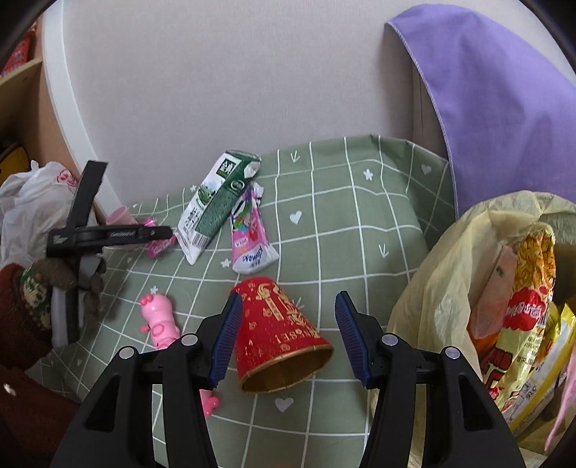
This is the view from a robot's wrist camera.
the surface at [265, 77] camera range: 9.3 in
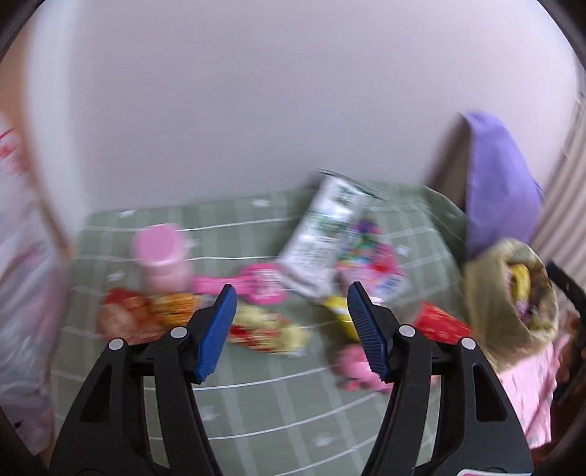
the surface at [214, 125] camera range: 8.5 in
